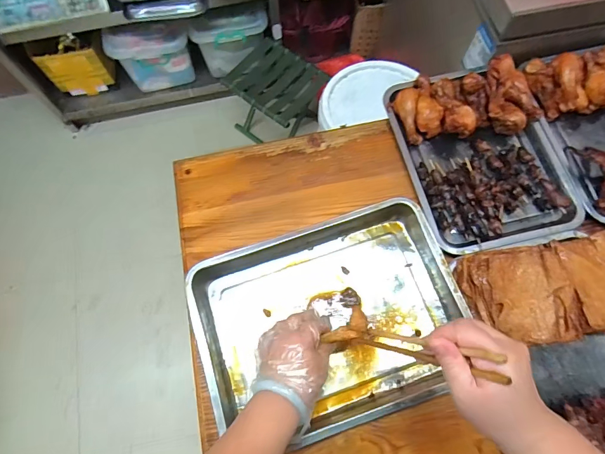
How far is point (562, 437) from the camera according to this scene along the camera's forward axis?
312mm

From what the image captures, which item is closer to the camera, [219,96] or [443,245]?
[443,245]

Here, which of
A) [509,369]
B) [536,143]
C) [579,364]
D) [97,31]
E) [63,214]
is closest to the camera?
[509,369]

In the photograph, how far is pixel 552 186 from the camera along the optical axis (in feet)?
2.131

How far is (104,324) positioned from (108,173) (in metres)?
0.640

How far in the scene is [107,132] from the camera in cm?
160.3

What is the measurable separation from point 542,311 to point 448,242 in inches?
6.48

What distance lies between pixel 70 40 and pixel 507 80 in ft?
4.480

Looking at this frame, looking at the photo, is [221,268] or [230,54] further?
[230,54]

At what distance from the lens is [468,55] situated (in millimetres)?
799

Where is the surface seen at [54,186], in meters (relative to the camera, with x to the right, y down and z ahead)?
(-1.104, -0.179, 1.697)

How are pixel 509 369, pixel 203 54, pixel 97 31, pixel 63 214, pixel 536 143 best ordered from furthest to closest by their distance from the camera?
pixel 63 214, pixel 203 54, pixel 97 31, pixel 536 143, pixel 509 369

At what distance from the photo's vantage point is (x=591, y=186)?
2.194 ft

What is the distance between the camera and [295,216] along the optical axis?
0.678m

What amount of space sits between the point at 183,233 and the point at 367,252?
0.319 meters

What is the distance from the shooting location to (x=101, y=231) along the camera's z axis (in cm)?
164.0

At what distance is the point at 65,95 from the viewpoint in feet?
4.834

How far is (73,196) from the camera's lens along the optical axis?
1677 mm

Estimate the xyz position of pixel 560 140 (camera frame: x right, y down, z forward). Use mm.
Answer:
(475, -159, 702)

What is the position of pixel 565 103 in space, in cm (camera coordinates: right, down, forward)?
(46.7, -21.9, 67.8)

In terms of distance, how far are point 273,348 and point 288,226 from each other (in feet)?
0.799

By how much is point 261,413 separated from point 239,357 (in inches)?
7.31

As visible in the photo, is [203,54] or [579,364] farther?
[203,54]
